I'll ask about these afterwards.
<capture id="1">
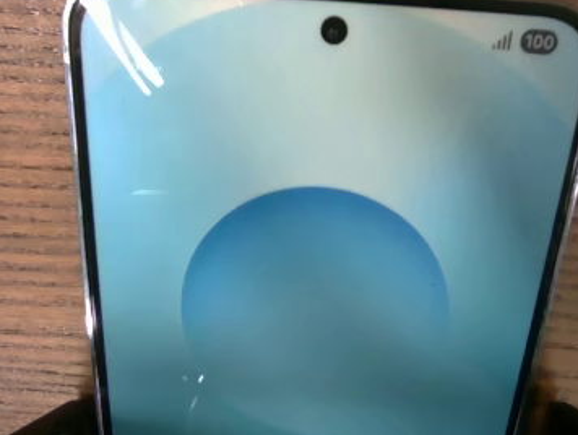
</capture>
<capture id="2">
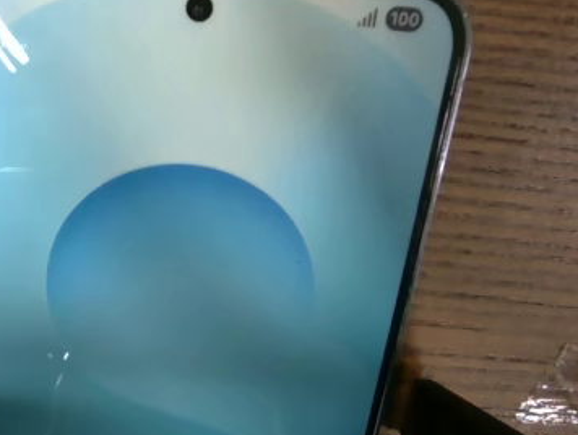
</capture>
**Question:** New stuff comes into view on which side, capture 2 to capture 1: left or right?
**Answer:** left

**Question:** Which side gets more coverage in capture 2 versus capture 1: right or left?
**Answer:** right

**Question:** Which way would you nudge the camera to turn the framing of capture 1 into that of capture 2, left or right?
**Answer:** right

